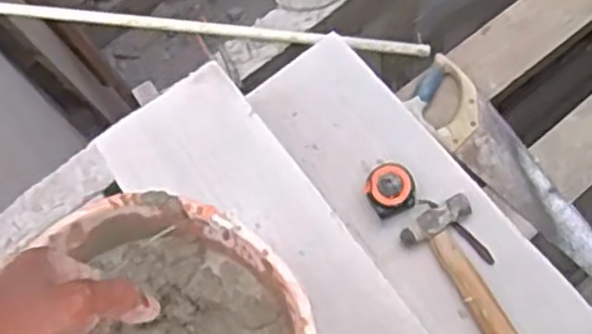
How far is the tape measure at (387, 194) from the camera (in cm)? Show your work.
Edge pixels: (387, 162), (387, 218)
True span ≈ 8.1 cm
Span in the image = 218 − 162 = 56 px
Focal length ≈ 760 px
Distance = focal length × true span ÷ span in the image = 760 × 8.1 ÷ 56 = 109.9 cm
